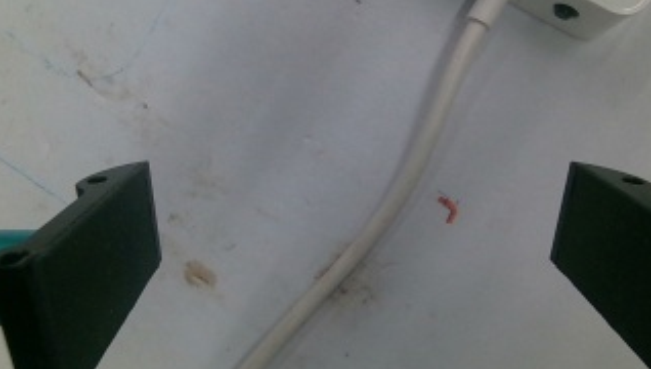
By my estimate, pixel (162,165) is 7.8in from the camera.
By my estimate, pixel (160,341) is 8.0in from the camera.
By my estimate, pixel (455,66) is 6.7in from the camera.
By my estimate, pixel (113,115) is 7.9in from the camera.
By my estimate, pixel (375,52) is 7.2in from the camera.
